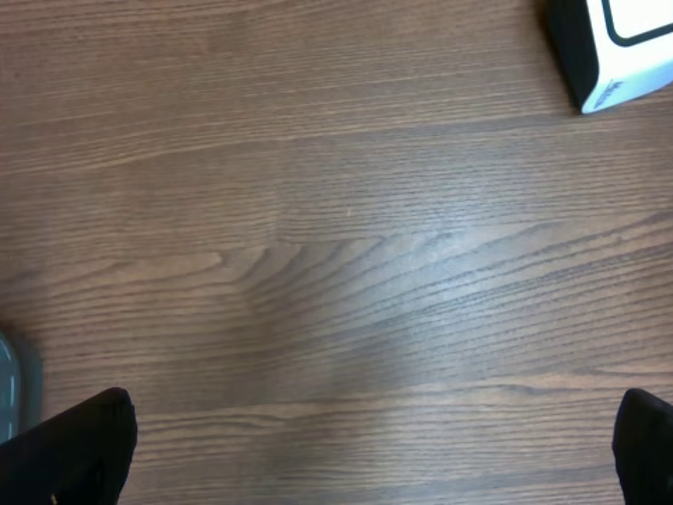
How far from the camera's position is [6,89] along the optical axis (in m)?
0.404

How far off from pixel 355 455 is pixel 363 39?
1.117ft

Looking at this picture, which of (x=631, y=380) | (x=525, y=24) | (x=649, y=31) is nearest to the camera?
(x=649, y=31)

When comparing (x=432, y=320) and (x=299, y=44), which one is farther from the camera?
(x=299, y=44)

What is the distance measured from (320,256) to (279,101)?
0.135 metres

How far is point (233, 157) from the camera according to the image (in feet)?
1.258

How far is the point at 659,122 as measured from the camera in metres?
0.365

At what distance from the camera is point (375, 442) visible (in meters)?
0.348

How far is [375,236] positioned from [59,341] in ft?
0.864

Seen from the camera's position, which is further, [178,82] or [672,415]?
[178,82]

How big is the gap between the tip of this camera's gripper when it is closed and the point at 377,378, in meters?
0.268

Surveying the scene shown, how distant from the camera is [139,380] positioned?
365mm

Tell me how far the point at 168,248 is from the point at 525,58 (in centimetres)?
33.9

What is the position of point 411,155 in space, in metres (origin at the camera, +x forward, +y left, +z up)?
(0.374, -0.063, 0.081)

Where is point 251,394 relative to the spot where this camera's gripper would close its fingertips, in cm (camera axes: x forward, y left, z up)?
(26.3, 7.1, -7.6)

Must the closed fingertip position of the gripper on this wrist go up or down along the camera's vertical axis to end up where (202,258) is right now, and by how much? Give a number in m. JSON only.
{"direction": "up", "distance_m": 0.029}

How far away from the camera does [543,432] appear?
13.39 inches

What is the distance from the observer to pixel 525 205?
0.363 metres

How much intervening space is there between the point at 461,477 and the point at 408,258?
17.3 cm

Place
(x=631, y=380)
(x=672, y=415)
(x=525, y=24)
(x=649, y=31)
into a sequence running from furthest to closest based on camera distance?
(x=525, y=24) → (x=631, y=380) → (x=649, y=31) → (x=672, y=415)

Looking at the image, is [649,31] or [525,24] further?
[525,24]

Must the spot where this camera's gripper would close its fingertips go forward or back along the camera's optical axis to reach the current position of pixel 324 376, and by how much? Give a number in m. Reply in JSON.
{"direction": "forward", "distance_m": 0.261}

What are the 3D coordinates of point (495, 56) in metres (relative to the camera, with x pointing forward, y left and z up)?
(0.381, -0.137, 0.168)

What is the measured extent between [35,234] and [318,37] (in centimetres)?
28.6

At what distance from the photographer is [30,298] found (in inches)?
14.92

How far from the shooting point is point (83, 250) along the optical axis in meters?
0.381

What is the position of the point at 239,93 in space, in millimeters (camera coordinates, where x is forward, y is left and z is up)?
(390, 81, 134)
